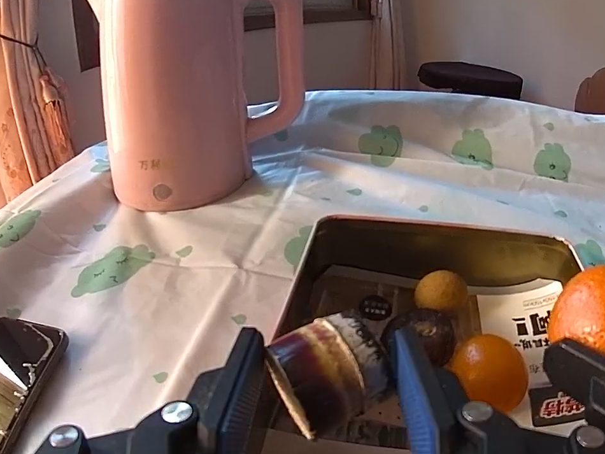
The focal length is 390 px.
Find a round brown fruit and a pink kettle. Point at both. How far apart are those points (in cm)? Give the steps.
Round brown fruit: pixel (442, 291), depth ≈ 19.8 cm
Pink kettle: pixel (180, 132), depth ≈ 29.4 cm
Offset in the image plane ≈ 21.4 cm
Depth offset = 29.4 - 19.8 = 9.6 cm
Distance = sqrt(offset in the image plane^2 + depth offset^2) = sqrt(21.4^2 + 9.6^2) = 23.5 cm
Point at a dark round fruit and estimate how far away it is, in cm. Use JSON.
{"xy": [432, 325], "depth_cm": 17.5}
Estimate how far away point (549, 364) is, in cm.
10.1
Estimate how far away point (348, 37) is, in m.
1.909
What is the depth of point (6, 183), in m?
0.638
